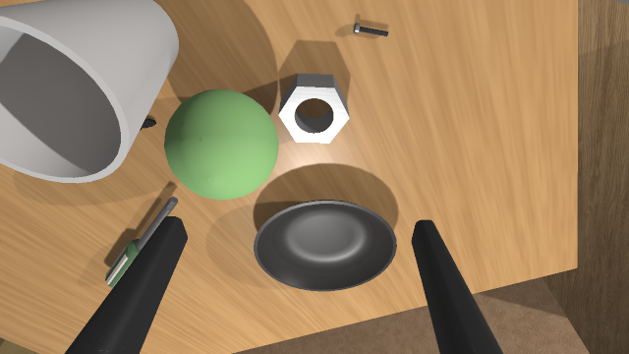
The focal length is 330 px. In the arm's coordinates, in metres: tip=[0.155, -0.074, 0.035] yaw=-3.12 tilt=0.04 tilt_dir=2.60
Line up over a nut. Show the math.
Nut: pixel (314, 125)
Where the gripper would land: (303, 96)
Offset right in the picture ≈ 0.007 m
Offset up in the picture ≈ -0.016 m
Picture right, in the arm's axes = (cos(yaw), sin(yaw)) = (cos(-3.12), sin(-3.12)) = (-1.000, -0.022)
Picture up, in the arm's axes = (-sin(yaw), cos(yaw)) = (0.022, -1.000)
Move = offset right × picture right + offset up × picture up = 0.007 × (-1.000, -0.022) + (-0.016) × (0.022, -1.000) = (-0.007, 0.016) m
New position = tip + move = (0.155, -0.074) + (-0.007, 0.016) = (0.148, -0.058) m
Distance to move = √((-0.007)² + 0.016²) = 0.017 m
Already lined up (within 0.02 m)? 0.017 < 0.02, so yes
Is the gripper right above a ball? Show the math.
Ball: pixel (221, 144)
Where the gripper would land: (303, 96)
Offset right in the picture ≈ -0.041 m
Offset up in the picture ≈ 0.003 m
Picture right, in the arm's axes = (cos(yaw), sin(yaw)) = (cos(-3.12), sin(-3.12)) = (-1.000, -0.022)
Picture up, in the arm's axes = (-sin(yaw), cos(yaw)) = (0.022, -1.000)
Move = offset right × picture right + offset up × picture up = -0.041 × (-1.000, -0.022) + 0.003 × (0.022, -1.000) = (0.041, -0.002) m
New position = tip + move = (0.155, -0.074) + (0.041, -0.002) = (0.196, -0.076) m
Distance to move = √(0.041² + (-0.002)²) = 0.041 m
Lined up (within 0.02 m)? 0.041 ≥ 0.02, so no
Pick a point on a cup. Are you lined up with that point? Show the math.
Cup: pixel (63, 98)
Where the gripper would land: (303, 96)
Offset right in the picture ≈ -0.116 m
Offset up in the picture ≈ 0.026 m
Picture right, in the arm's axes = (cos(yaw), sin(yaw)) = (cos(-3.12), sin(-3.12)) = (-1.000, -0.022)
Picture up, in the arm's axes = (-sin(yaw), cos(yaw)) = (0.022, -1.000)
Move = offset right × picture right + offset up × picture up = -0.116 × (-1.000, -0.022) + 0.026 × (0.022, -1.000) = (0.117, -0.023) m
New position = tip + move = (0.155, -0.074) + (0.117, -0.023) = (0.272, -0.097) m
Distance to move = √(0.117² + (-0.023)²) = 0.119 m
Lined up (within 0.02 m)? 0.119 ≥ 0.02, so no
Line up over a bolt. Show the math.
Bolt: pixel (369, 30)
Where the gripper would land: (303, 96)
Offset right in the picture ≈ 0.039 m
Offset up in the picture ≈ 0.042 m
Picture right, in the arm's axes = (cos(yaw), sin(yaw)) = (cos(-3.12), sin(-3.12)) = (-1.000, -0.022)
Picture up, in the arm's axes = (-sin(yaw), cos(yaw)) = (0.022, -1.000)
Move = offset right × picture right + offset up × picture up = 0.039 × (-1.000, -0.022) + 0.042 × (0.022, -1.000) = (-0.038, -0.043) m
New position = tip + move = (0.155, -0.074) + (-0.038, -0.043) = (0.117, -0.117) m
Distance to move = √((-0.038)² + (-0.043)²) = 0.057 m
Already lined up (within 0.02 m)? 0.057 ≥ 0.02, so no
